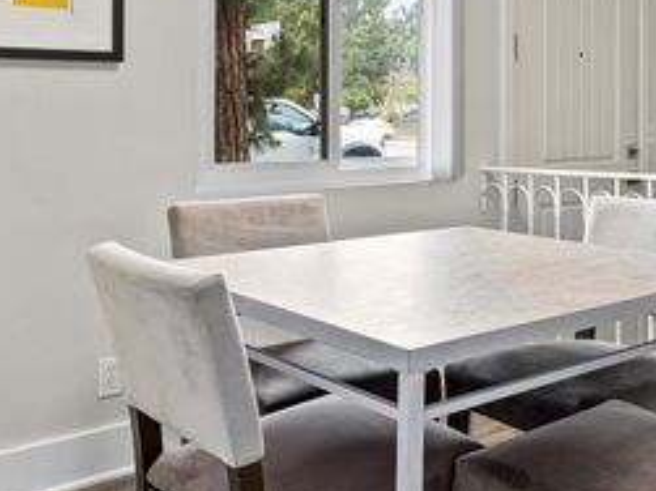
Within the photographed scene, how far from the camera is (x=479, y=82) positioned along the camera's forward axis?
3560 millimetres

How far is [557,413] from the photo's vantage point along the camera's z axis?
2.05 metres

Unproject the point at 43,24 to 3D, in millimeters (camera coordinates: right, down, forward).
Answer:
(-764, -613, 2677)

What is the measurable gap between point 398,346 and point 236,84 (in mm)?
1902

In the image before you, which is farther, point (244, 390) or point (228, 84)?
point (228, 84)

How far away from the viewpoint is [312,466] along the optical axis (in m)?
1.68

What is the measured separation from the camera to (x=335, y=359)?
2.28 meters

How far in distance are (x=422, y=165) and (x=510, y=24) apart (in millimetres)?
689

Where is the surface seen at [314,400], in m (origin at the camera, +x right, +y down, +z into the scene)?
(-0.02, 0.34, 2.15)

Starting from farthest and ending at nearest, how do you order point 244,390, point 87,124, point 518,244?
point 87,124, point 518,244, point 244,390

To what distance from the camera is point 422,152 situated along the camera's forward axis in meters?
3.56

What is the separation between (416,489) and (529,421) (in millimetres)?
695

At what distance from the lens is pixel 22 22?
2650 millimetres

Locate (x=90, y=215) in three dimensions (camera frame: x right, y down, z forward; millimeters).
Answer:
(-658, -97, 2831)

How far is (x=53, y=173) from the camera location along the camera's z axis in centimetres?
276

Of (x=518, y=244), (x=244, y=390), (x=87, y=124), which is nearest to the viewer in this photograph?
(x=244, y=390)

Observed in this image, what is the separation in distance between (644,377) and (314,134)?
159cm

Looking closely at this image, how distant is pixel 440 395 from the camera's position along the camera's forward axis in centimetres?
234

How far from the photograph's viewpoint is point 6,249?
2722mm

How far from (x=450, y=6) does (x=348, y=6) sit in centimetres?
42

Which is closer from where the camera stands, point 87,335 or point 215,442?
point 215,442

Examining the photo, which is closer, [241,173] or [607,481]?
[607,481]

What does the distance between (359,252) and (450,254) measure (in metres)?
0.23
